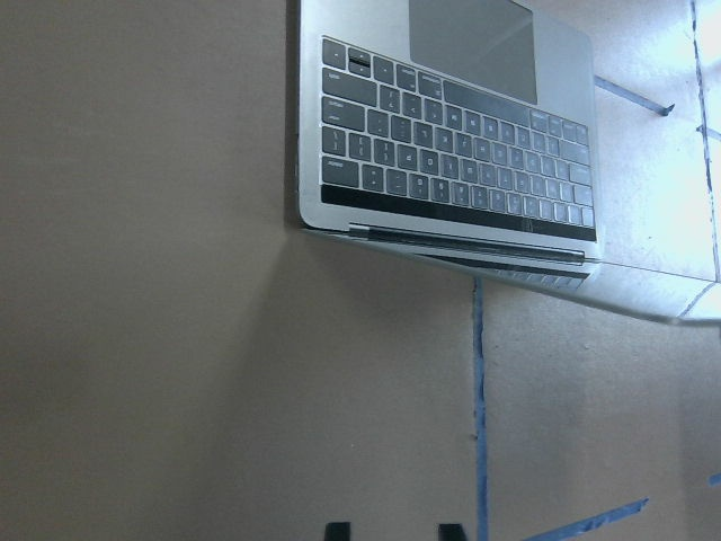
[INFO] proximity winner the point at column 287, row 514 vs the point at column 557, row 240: The point at column 287, row 514.
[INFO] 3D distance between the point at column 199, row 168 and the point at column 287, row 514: 19.2 centimeters.
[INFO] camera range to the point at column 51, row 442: 22.8 centimeters.
